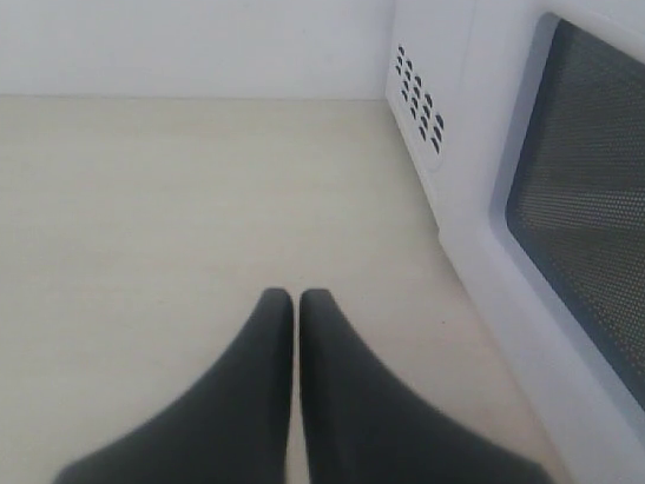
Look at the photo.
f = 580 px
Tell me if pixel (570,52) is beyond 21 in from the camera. no
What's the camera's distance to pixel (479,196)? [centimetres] 38.2 cm
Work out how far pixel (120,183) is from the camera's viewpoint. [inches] 19.6 in
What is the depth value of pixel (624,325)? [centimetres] 25.4 cm
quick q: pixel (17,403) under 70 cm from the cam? yes
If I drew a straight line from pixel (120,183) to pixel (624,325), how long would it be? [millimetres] 398 mm
